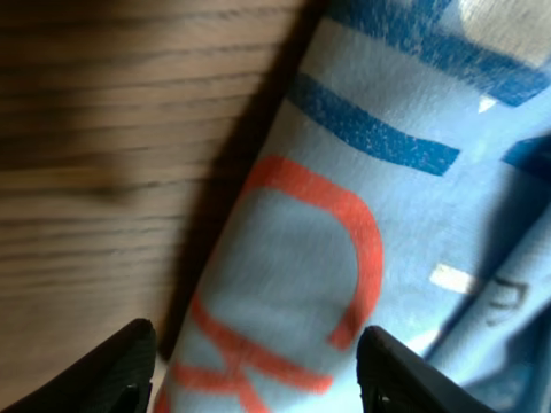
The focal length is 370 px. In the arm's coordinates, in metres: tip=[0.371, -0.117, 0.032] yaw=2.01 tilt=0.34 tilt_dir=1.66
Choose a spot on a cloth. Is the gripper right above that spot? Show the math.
Cloth: at (445, 75)
Where the gripper would land: (238, 293)
Gap right in the image ≈ 0.050 m
Gap up in the image ≈ 0.060 m
Image right, in the arm's axes = (cos(yaw), sin(yaw)) = (cos(2.01), sin(2.01)) = (-0.425, 0.905)
Image up, in the arm's axes = (-sin(yaw), cos(yaw)) = (-0.905, -0.425)
Move = gap right · image right + gap up · image up = 0.050 · (-0.425, 0.905) + 0.060 · (-0.905, -0.425) = (-0.076, 0.020) m
Target = tip + move = (0.371, -0.117) + (-0.076, 0.020) = (0.295, -0.097) m
Distance to move = √((-0.076)² + 0.020²) = 0.079 m
Lined up (within 0.02 m)? 0.079 ≥ 0.02, so no
